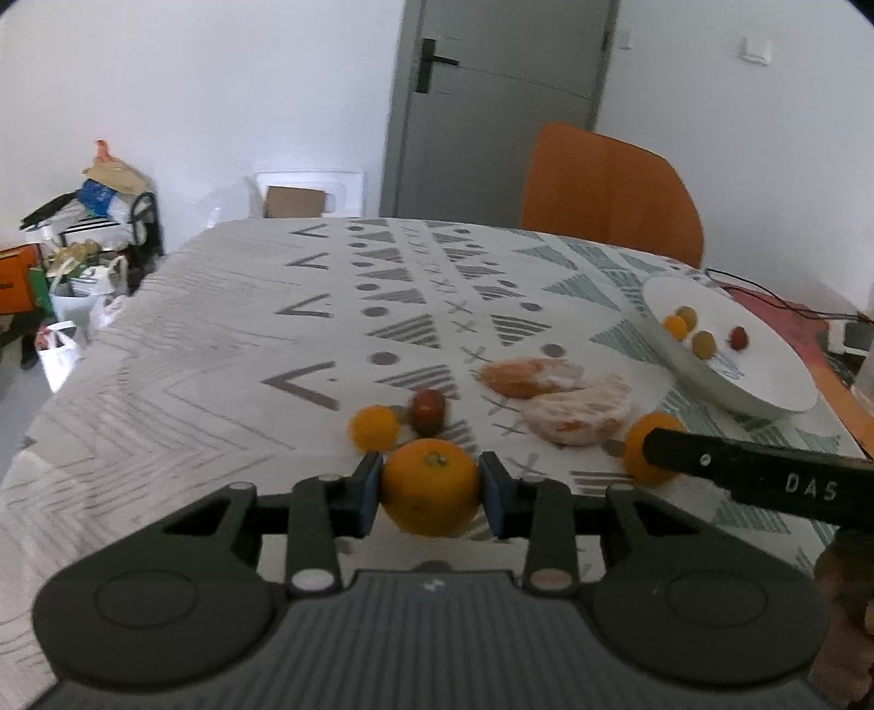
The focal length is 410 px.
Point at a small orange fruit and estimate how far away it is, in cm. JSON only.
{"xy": [429, 484], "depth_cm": 12.6}
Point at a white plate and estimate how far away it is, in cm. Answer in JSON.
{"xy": [766, 380], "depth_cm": 30.7}
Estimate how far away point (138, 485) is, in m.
0.157
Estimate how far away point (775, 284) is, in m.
0.769
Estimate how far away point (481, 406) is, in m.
0.244
